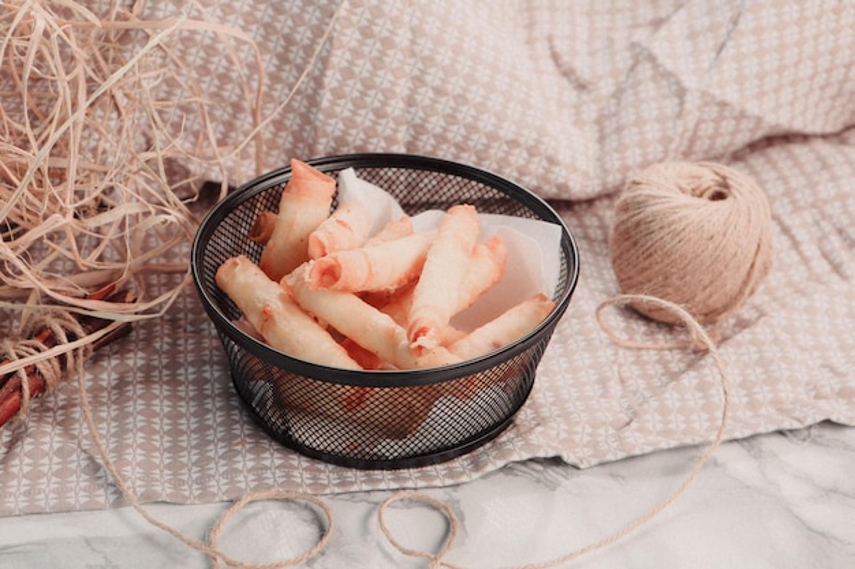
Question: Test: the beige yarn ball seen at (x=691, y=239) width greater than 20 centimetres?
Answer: No

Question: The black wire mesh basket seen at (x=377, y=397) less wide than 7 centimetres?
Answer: No

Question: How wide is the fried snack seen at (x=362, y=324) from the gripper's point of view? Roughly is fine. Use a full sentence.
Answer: The fried snack seen at (x=362, y=324) measures 2 centimetres across.

